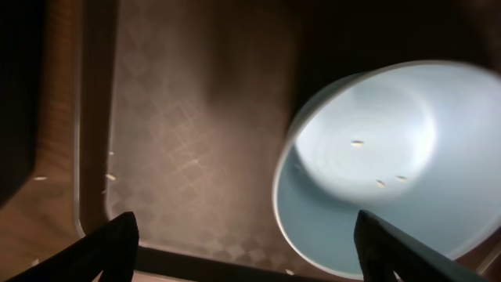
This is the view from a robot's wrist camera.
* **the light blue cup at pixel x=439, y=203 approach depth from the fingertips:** 6 centimeters
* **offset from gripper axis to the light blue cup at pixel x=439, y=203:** Right by 12 centimeters, then down by 3 centimeters
